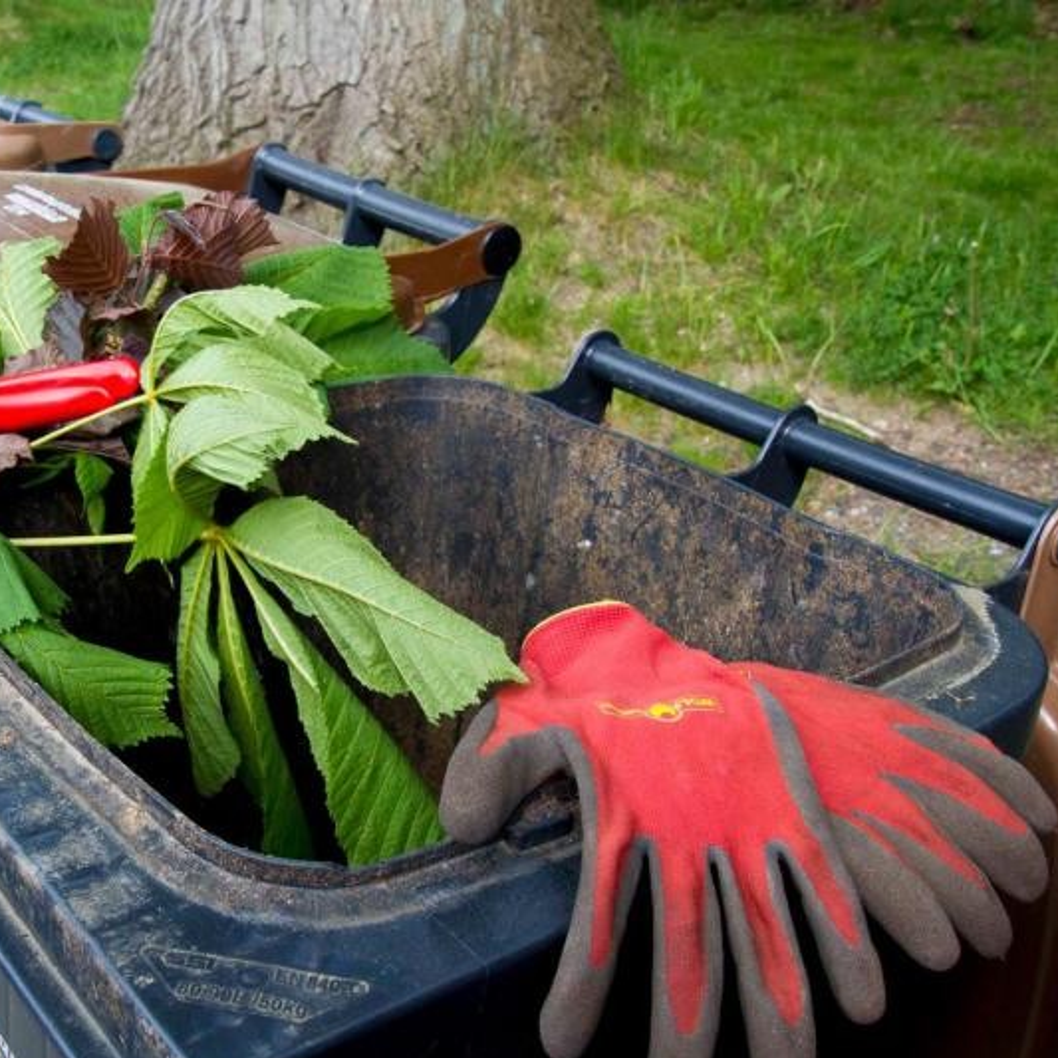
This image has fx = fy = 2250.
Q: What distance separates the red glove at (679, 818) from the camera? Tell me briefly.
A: The estimated depth of the red glove at (679, 818) from the camera is 0.895 m.
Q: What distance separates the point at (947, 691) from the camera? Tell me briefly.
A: The estimated depth of the point at (947, 691) from the camera is 0.990 m.
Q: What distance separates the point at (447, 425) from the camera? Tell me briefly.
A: The estimated depth of the point at (447, 425) from the camera is 1.262 m.
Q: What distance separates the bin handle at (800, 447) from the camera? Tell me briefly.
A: The estimated depth of the bin handle at (800, 447) from the camera is 1.215 m.
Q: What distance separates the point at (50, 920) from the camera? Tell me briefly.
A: The estimated depth of the point at (50, 920) from the camera is 0.883 m.
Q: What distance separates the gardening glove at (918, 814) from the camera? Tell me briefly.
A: The estimated depth of the gardening glove at (918, 814) from the camera is 0.915 m.
